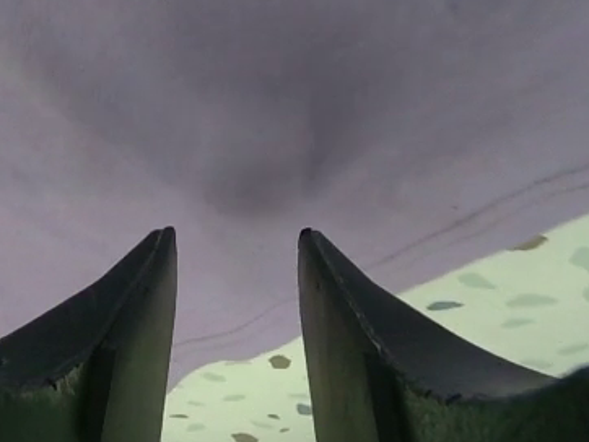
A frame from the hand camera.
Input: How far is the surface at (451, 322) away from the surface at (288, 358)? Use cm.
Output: 6.4
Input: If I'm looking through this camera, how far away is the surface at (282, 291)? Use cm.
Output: 20.8
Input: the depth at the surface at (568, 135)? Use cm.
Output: 14.9
